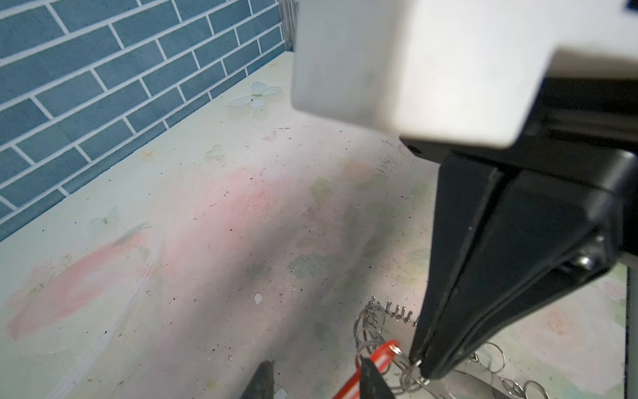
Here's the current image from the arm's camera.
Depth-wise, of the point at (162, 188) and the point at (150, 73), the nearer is the point at (162, 188).
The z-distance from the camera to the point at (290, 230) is 13.0 in.
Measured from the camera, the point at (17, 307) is 11.6 in away.
